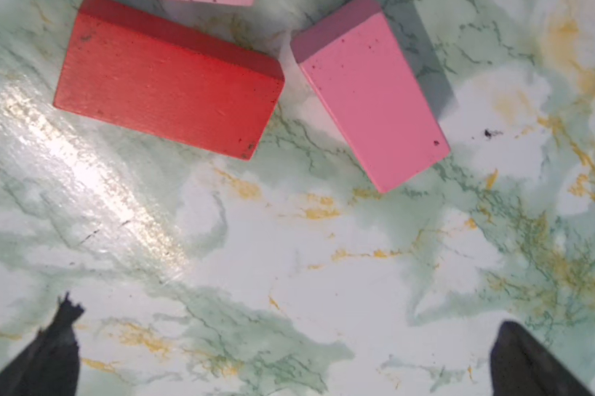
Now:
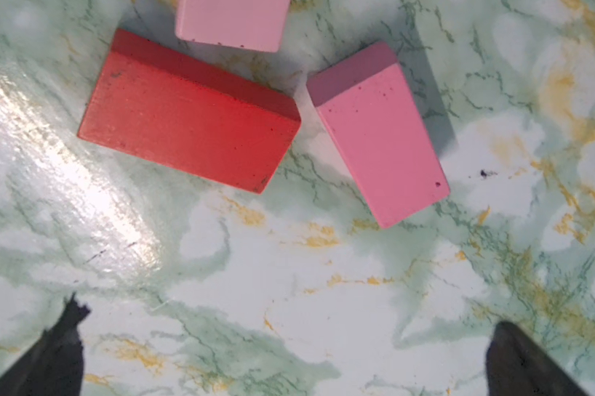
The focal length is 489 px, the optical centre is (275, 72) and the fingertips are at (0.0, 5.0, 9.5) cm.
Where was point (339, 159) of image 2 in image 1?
[332, 123]
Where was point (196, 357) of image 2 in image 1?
[202, 340]
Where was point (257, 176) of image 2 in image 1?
[244, 140]
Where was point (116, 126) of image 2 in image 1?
[91, 93]
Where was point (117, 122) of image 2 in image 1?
[92, 88]
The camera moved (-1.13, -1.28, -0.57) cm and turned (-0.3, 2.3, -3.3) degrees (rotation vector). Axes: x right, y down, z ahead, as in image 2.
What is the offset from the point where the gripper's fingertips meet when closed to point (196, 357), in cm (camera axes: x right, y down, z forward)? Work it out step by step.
Same point in image 1: (202, 340)
Lens distortion: small
Without the rotation = (202, 340) rotated by (0.3, -2.3, 3.3) degrees = (167, 333)
Shift in x = 167 - 196 = -29 px
Pixels from centre = 167 - 275 = -108 px
Depth = (focal length * move right - pixels from centre * move ahead) / shift = (489 * (-1.13) - (-108) * (-0.57)) / (-29) = (-552.57 - 61.56) / (-29) = -614.13 / (-29) = 21.2 cm
Right of the camera ≈ -3.5 cm
Down from the camera ≈ 11.6 cm
Offset = (right, down, depth) - fingertips = (-3.5, 11.6, 21.2) - (0.0, 5.0, 9.5) = (-3.5, 6.6, 11.7) cm
Between the fingers? no
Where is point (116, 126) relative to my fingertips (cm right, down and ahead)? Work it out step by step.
Same point in image 1: (91, 93)
Lens distortion: small
Without the rotation = (91, 93) rotated by (0.3, -2.3, 3.3) degrees = (67, 79)
Shift in x = 67 - 116 = -49 px
Pixels from centre = 67 - 275 = -208 px
Depth = (focal length * move right - pixels from centre * move ahead) / shift = (489 * (-1.13) - (-208) * (-0.57)) / (-49) = (-552.57 - 118.56) / (-49) = -671.13 / (-49) = 13.7 cm
Right of the camera = (x - centre x) * depth / focal length = (116 - 275) * 13.7 / 489 = -4.5 cm
Down from the camera = (y - centre y) * depth / focal length = (126 - 72) * 13.7 / 489 = 1.5 cm
Offset = (right, down, depth) - fingertips = (-4.5, 1.5, 13.7) - (0.0, 5.0, 9.5) = (-4.5, -3.5, 4.2) cm
Between the fingers? no
